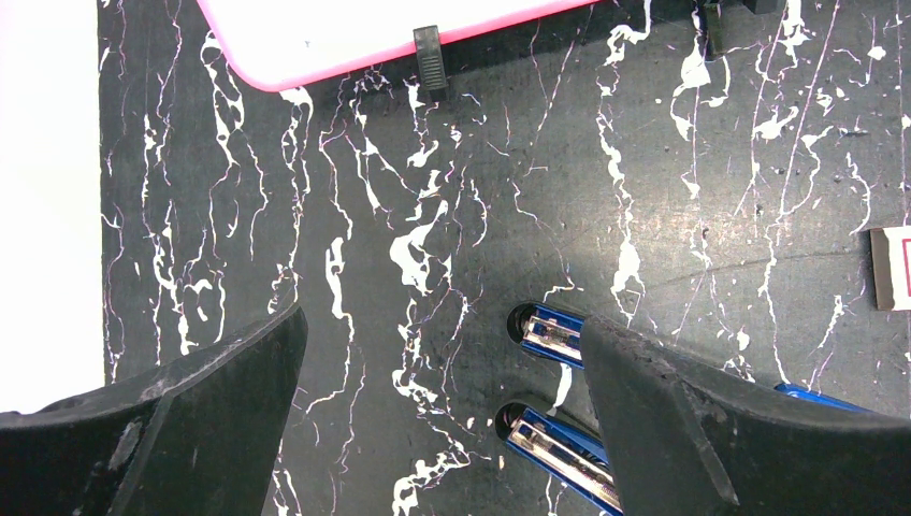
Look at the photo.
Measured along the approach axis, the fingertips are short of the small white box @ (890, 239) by 6.2 centimetres.
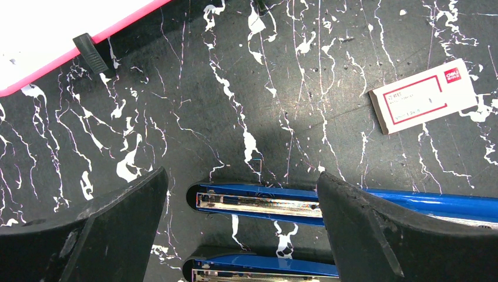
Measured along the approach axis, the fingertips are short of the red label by 8.3 centimetres.
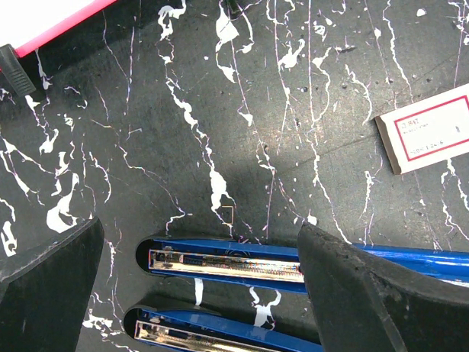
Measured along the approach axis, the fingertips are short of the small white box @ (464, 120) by 7.2 centimetres.
